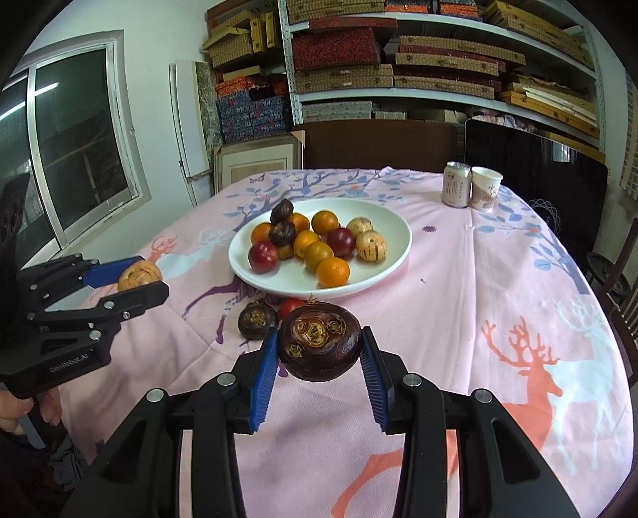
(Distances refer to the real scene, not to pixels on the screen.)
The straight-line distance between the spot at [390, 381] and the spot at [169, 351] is 0.25 m.
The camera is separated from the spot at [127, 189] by 1.03 m.
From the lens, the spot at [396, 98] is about 1.07 m away.
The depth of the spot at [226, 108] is 1.33 m.
